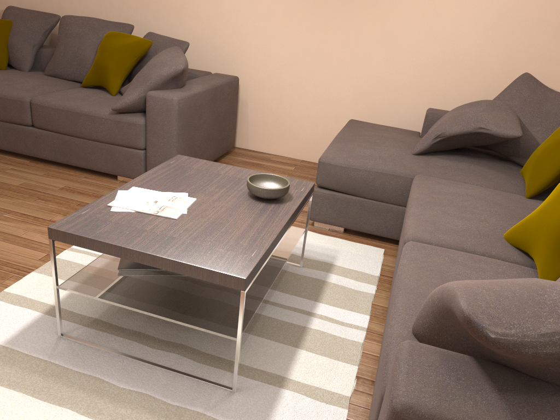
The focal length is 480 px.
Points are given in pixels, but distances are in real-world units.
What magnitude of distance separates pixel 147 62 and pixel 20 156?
140cm

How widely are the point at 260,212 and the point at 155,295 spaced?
23.8 inches

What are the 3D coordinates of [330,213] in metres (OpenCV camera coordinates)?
(0.35, 0.02, 3.41)

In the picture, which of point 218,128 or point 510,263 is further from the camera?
point 218,128

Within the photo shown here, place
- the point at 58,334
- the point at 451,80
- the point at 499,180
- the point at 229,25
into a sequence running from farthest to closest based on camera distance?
1. the point at 229,25
2. the point at 451,80
3. the point at 499,180
4. the point at 58,334

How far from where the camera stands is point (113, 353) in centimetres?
211

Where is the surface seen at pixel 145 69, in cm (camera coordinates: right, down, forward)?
(-101, -106, 366)

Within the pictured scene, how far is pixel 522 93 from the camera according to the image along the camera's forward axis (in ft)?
11.5

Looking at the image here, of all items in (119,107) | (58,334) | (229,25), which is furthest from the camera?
(229,25)

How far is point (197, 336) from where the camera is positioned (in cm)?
228

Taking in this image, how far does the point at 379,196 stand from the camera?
10.7 feet

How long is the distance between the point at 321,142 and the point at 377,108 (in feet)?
2.07

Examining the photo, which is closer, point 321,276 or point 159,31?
point 321,276

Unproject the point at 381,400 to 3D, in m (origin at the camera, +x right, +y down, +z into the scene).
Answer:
(0.29, 0.54, 1.38)

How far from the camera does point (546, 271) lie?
1.90 meters

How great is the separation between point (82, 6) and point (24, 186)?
93.2 inches

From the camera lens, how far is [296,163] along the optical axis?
15.7 feet

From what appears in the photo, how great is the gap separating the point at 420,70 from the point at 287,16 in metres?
1.29

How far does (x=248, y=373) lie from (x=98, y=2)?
170 inches

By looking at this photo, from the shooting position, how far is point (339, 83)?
4.51 meters

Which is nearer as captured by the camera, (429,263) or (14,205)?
(429,263)

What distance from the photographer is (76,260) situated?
109 inches

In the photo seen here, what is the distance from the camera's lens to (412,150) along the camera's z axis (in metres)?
3.47
